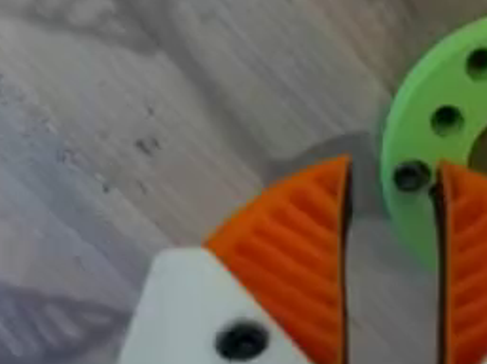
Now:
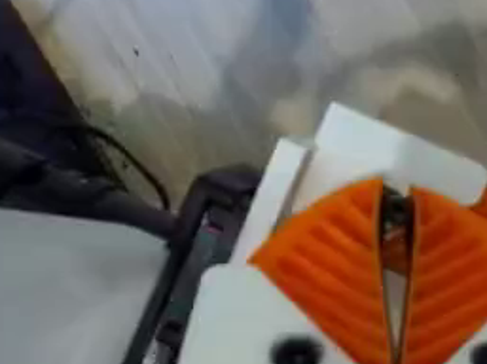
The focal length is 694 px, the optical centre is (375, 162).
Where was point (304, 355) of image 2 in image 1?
on the gripper
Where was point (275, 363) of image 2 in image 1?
on the gripper
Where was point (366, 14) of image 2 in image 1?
out of view
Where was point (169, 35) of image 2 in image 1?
out of view
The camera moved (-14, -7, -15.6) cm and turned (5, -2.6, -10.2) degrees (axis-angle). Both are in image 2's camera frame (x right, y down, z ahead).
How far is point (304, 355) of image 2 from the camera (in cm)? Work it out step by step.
Match in image 1: it moves with the camera, so can't triangulate
Estimated depth ~ 12.4 cm
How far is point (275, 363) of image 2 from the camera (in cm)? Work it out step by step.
Match in image 1: it moves with the camera, so can't triangulate
Estimated depth ~ 11.9 cm
